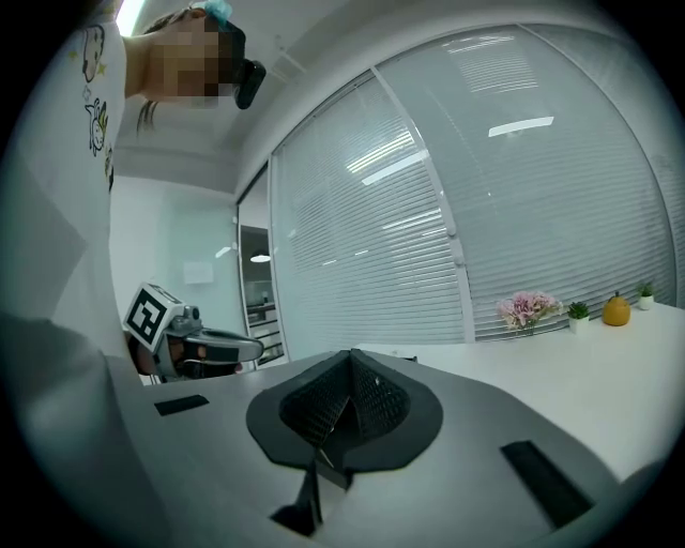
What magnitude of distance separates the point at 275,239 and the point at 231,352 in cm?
112.7

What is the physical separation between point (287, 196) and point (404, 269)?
38.35 inches

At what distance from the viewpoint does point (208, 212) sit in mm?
1538

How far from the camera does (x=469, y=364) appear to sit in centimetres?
32.5

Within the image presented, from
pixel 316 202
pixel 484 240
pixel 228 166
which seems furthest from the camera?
pixel 228 166

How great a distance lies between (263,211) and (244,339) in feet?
8.681

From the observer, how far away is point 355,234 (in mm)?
713

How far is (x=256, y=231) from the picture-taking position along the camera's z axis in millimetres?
2295

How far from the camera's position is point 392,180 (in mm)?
601

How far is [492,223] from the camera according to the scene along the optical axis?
15.49 inches

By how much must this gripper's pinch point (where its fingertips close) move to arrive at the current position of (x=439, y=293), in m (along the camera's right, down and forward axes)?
(0.319, 0.017, 0.401)

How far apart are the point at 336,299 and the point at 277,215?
827 millimetres

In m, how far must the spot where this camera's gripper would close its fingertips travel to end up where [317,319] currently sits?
0.810

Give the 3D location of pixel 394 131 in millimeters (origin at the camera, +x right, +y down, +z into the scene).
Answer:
(211, -643, 578)

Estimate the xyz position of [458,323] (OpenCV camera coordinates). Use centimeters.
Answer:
(36.8, 16.8, 46.5)

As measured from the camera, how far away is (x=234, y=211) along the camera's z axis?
1.877m

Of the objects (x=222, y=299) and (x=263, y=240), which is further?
(x=263, y=240)

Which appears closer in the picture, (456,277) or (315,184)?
(456,277)

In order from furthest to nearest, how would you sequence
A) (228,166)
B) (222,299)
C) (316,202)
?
(228,166), (222,299), (316,202)

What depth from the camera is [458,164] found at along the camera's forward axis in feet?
1.442

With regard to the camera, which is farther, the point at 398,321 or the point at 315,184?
the point at 315,184

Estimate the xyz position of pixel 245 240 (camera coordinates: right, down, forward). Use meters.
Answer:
(-1.509, -0.487, 2.143)

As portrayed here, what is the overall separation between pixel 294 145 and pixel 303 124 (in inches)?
7.51

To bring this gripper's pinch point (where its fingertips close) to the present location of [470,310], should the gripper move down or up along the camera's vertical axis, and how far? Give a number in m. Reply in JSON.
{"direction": "down", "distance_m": 0.067}

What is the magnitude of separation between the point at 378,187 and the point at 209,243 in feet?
6.333

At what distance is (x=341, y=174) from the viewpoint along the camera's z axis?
0.763 metres

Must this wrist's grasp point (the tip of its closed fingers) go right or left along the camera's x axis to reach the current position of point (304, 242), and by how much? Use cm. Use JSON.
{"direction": "left", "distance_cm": 25.0}
